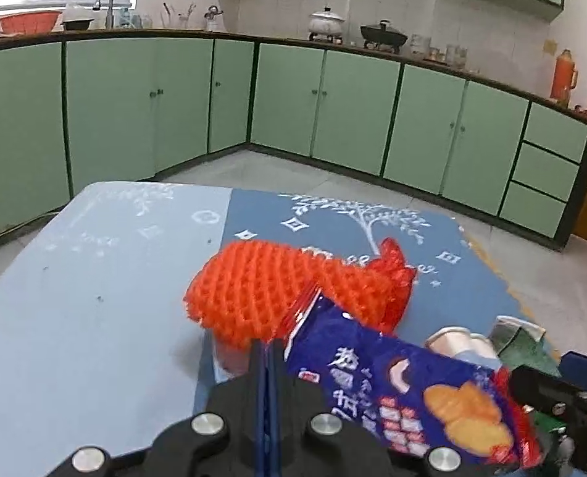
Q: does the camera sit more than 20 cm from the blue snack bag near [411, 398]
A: nope
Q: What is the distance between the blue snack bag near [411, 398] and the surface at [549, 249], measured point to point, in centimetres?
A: 215.9
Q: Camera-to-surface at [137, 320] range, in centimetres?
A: 27.1
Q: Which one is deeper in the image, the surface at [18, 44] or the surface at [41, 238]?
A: surface at [18, 44]
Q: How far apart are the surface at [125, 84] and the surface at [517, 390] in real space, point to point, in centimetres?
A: 171.1
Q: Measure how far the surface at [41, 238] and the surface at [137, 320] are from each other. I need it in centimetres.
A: 18.4
